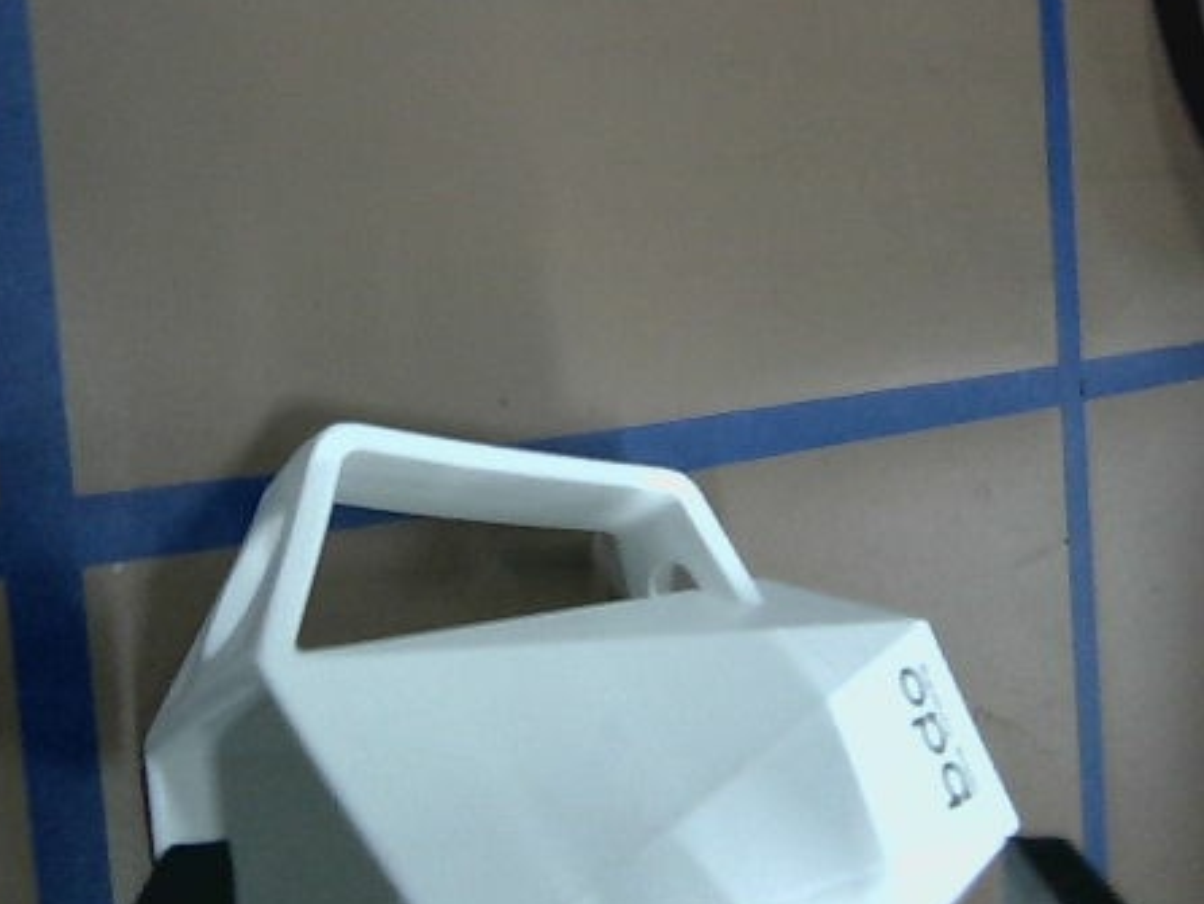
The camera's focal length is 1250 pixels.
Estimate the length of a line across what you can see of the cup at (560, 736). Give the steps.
Actual span ≈ 11.7 cm
Endpoints: (149, 736), (981, 736)
Span in pixels = 981 - 149 = 832 px
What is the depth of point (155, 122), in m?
0.176
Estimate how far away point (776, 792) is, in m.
0.153
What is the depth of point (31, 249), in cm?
16.6
